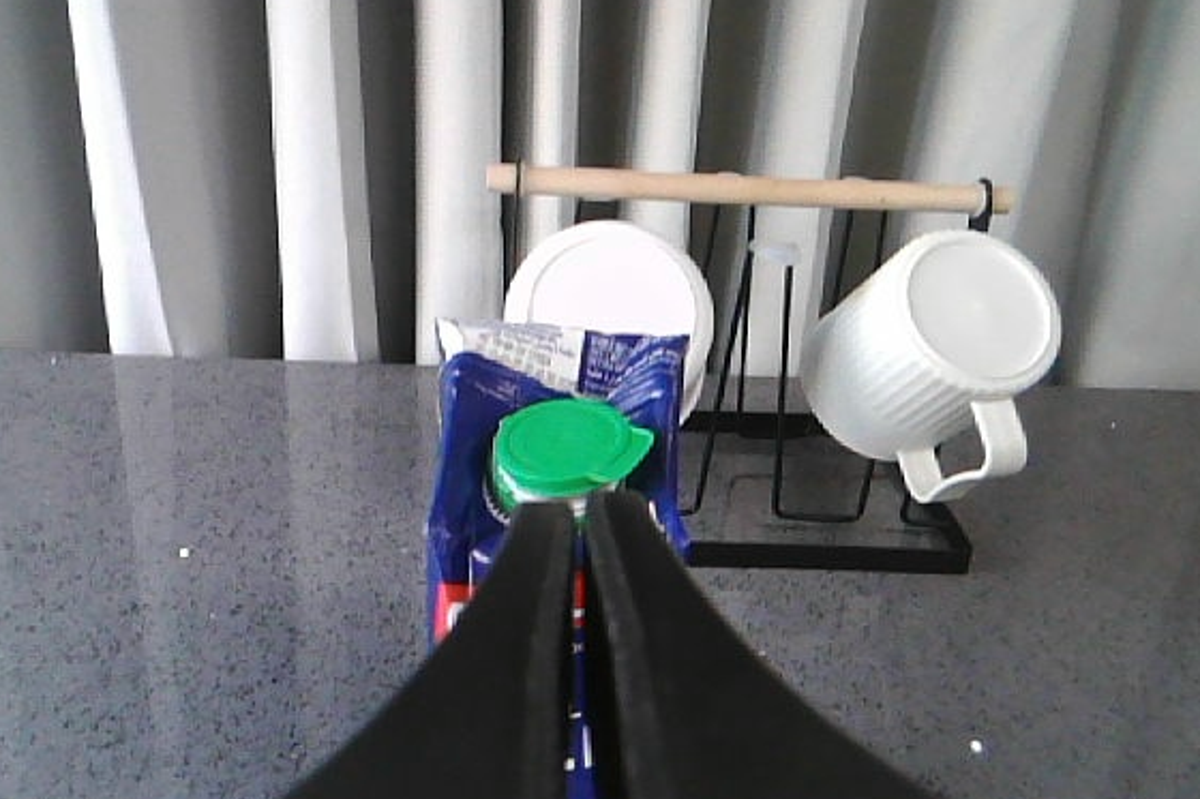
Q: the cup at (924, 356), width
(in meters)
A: 0.112
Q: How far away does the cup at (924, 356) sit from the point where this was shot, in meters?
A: 0.418
